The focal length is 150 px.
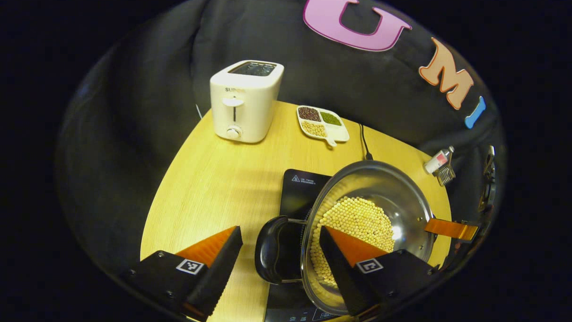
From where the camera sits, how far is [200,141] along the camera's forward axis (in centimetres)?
28.9

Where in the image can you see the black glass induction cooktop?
[294,192]

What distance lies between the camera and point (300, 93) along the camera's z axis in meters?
0.421

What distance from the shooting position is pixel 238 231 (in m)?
0.131

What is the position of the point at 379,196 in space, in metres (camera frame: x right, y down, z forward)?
(0.160, 0.067, 0.218)

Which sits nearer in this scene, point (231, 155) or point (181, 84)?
point (231, 155)

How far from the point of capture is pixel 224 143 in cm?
30.0

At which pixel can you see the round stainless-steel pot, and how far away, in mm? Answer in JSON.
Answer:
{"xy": [404, 194], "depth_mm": 197}

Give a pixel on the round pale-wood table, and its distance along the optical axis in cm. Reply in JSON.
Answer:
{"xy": [223, 178], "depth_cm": 24.7}

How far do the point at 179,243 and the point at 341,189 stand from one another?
26.0 cm

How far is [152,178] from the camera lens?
0.393m

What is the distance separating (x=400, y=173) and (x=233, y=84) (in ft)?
1.045

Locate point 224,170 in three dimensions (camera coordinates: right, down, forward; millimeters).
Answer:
(-112, 19, 258)

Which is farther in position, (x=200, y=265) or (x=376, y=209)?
(x=376, y=209)

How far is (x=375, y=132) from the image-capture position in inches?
19.23

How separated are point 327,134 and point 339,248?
33.6 cm

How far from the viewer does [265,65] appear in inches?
12.23

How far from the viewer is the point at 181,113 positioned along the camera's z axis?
0.435 m

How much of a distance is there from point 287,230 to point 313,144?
0.799ft

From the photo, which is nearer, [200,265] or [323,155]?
[200,265]
